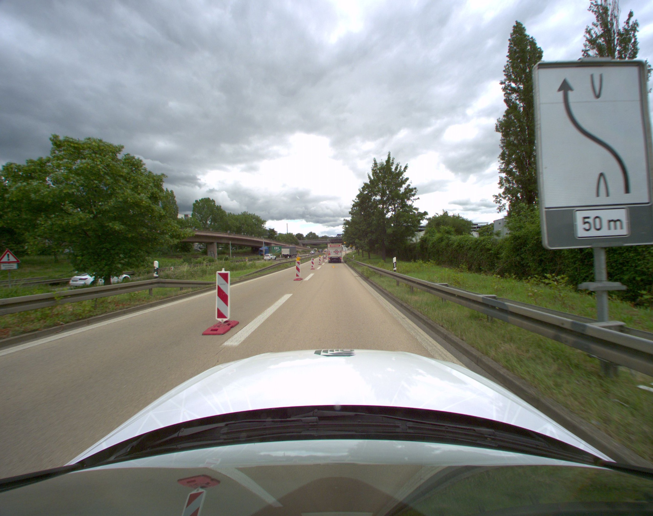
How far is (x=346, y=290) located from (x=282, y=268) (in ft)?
58.5

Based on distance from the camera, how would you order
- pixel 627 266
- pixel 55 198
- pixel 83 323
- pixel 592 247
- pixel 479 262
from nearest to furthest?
pixel 83 323, pixel 627 266, pixel 592 247, pixel 55 198, pixel 479 262

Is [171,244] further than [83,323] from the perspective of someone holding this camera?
Yes

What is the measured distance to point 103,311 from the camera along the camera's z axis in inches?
259

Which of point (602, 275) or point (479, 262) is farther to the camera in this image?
point (479, 262)

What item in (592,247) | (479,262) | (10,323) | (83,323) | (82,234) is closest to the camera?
(10,323)

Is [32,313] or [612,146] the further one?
[32,313]

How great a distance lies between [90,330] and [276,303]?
4.49m

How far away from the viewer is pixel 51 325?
17.3 ft

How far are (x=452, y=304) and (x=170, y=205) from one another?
1565 cm

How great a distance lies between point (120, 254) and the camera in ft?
40.7

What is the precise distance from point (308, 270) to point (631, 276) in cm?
2181

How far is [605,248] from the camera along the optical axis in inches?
303

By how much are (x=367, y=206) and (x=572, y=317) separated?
28.7m

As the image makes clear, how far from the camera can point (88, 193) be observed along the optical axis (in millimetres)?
10382

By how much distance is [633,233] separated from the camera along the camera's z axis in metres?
7.02

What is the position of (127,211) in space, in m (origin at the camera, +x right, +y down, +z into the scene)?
(-9.51, -2.08, 11.40)

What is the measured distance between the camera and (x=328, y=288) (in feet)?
39.3

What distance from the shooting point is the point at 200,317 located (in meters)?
6.51

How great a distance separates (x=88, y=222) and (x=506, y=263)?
20145 mm

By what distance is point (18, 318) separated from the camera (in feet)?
18.5

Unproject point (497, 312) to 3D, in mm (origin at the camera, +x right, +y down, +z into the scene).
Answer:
(2630, 866, 3871)

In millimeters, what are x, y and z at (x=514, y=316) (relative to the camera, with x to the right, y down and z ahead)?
(2556, 831, 3411)
